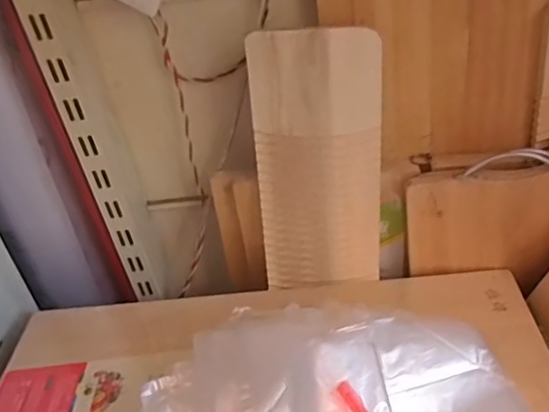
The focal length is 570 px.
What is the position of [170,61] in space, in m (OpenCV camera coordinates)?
(-0.129, -0.182, 0.754)

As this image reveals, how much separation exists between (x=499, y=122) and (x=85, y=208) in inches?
22.80

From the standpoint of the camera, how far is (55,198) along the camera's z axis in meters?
0.813

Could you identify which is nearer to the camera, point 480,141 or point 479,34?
point 479,34

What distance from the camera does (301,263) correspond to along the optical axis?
30.69 inches

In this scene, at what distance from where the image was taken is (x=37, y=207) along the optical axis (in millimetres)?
819

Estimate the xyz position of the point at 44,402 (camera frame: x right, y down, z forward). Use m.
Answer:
(-0.265, 0.231, 0.684)

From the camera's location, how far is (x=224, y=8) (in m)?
0.725

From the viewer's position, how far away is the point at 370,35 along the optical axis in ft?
2.113

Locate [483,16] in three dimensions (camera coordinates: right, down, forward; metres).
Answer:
(0.257, -0.229, 0.680)

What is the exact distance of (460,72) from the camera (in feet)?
2.347

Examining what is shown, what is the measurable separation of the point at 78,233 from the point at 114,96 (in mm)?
200

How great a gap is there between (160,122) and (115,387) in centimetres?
37.2

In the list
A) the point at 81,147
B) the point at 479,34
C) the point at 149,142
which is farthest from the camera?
the point at 149,142

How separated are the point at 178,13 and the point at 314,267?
36.5 centimetres

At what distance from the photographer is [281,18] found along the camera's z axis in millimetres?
720

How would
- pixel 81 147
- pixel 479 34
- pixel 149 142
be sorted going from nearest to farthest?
pixel 479 34
pixel 81 147
pixel 149 142

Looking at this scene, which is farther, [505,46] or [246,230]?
[246,230]

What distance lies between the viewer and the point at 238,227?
2.687 feet

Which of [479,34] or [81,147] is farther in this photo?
[81,147]

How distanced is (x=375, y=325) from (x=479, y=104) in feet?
1.192

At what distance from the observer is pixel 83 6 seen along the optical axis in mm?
735

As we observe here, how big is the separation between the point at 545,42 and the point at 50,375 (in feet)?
2.405
